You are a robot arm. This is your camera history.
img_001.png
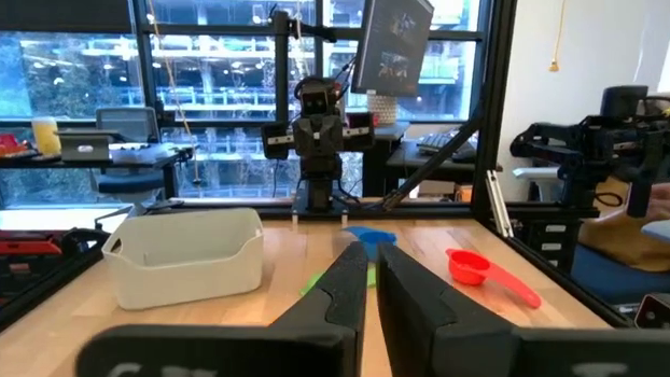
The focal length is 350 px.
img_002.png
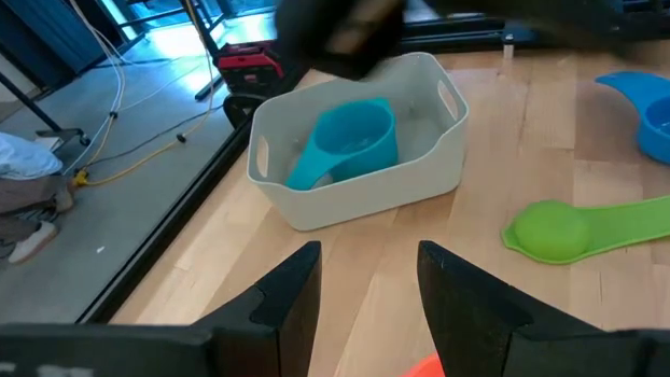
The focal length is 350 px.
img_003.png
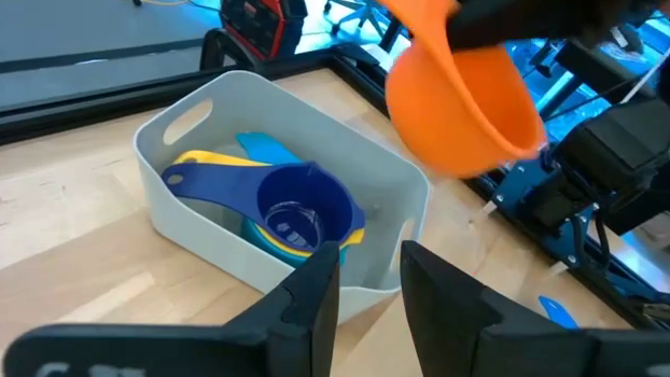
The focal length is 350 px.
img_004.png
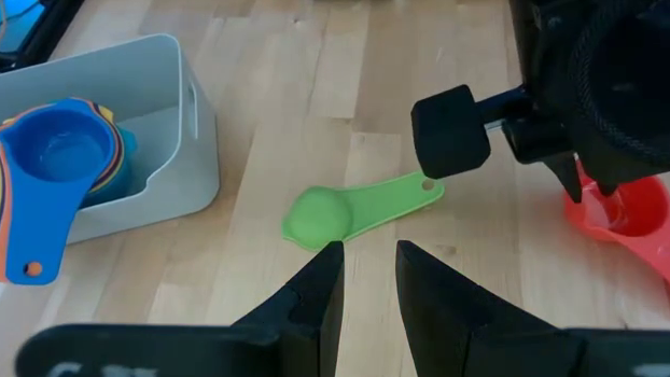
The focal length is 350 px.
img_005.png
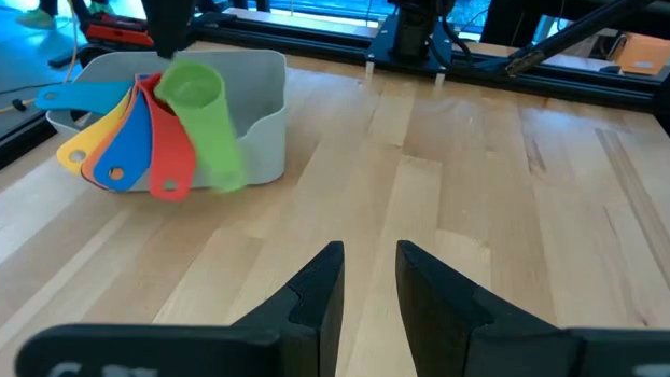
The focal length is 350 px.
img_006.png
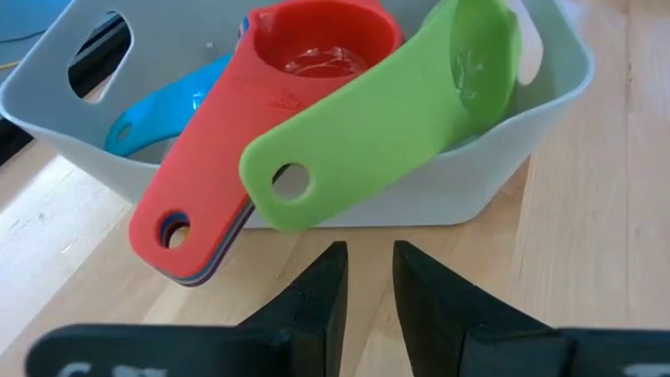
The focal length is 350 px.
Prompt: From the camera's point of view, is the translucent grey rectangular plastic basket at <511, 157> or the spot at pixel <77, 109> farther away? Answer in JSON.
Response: {"estimate": "spot at pixel <77, 109>"}

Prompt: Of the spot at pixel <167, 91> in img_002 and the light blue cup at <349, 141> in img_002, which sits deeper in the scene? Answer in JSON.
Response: {"estimate": "spot at pixel <167, 91> in img_002"}

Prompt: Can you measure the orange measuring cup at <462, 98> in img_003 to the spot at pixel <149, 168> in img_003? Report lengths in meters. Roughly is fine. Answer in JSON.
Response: {"estimate_m": 0.2}

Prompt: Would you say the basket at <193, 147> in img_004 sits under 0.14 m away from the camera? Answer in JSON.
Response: {"estimate": false}

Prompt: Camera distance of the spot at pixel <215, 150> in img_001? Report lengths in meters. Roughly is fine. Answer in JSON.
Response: {"estimate_m": 3.4}

